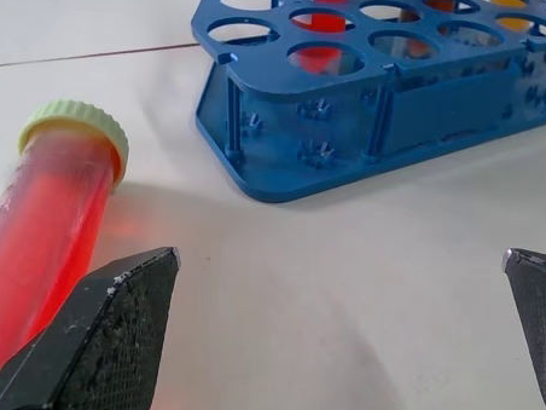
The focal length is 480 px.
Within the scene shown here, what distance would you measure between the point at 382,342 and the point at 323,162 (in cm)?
8.2

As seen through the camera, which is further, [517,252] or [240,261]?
[240,261]

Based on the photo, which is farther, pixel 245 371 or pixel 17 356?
pixel 245 371

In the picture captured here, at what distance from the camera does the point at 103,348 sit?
6.7 cm

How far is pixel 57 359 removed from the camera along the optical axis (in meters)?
0.061

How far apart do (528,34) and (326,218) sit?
12.0cm

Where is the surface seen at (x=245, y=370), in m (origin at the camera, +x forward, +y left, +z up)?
(0.129, 0.007, -0.045)

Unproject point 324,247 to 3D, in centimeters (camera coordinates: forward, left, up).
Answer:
(16.5, -1.8, -1.5)

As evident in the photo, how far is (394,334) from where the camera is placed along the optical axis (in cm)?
13.9

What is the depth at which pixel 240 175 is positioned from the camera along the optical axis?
18.7 centimetres

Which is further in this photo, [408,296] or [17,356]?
[408,296]

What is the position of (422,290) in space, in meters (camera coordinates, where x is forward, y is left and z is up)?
(0.152, -0.048, -0.028)

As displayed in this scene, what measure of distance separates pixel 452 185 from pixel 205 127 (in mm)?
107

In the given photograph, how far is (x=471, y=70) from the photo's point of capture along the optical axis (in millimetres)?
195

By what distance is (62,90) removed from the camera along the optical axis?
0.769ft

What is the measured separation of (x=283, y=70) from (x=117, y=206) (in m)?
0.076

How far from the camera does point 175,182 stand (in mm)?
188

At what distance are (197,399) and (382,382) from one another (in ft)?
0.162

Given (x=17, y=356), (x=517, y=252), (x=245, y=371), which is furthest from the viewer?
(x=245, y=371)

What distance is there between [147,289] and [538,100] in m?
0.235

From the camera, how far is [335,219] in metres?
0.176

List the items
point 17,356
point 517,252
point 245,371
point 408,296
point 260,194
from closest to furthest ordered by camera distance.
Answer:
point 17,356
point 517,252
point 245,371
point 408,296
point 260,194

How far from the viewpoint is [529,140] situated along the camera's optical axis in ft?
0.735
